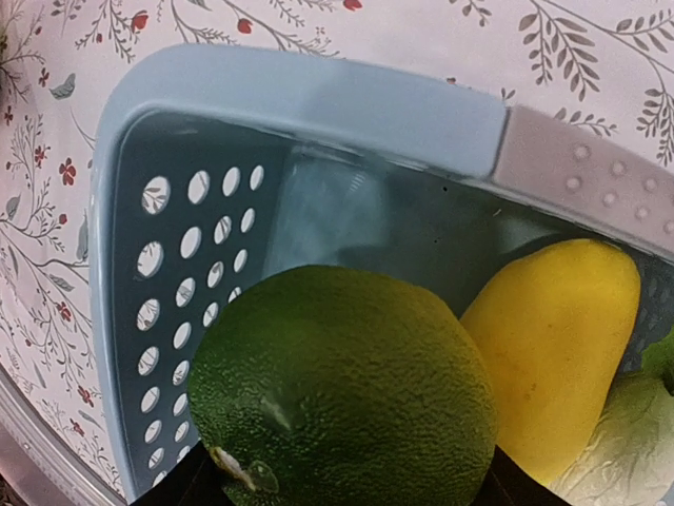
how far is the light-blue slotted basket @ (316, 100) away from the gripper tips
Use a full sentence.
From the fingertips, the distance to the light-blue slotted basket @ (316, 100) comes to 0.088 m.
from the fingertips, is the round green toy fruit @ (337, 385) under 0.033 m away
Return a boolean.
False
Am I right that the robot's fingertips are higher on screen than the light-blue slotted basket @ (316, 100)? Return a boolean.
False.
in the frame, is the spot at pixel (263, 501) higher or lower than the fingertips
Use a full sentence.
In the frame, the spot at pixel (263, 501) appears lower than the fingertips.
